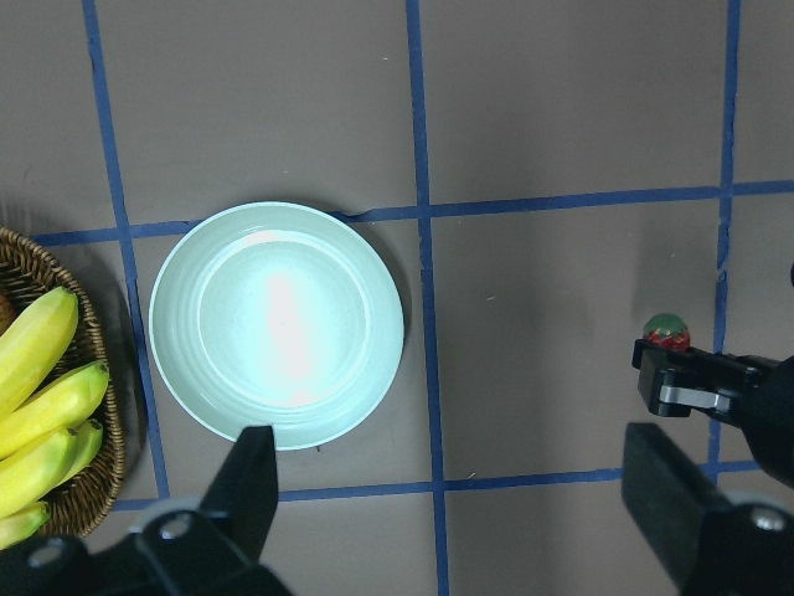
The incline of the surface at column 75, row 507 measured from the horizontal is 37°.
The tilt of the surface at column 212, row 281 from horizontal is 12°.
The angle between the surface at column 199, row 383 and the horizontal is 27°.
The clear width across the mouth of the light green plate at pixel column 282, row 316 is 185 mm.
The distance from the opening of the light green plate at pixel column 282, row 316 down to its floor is 18 mm.
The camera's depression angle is 78°.
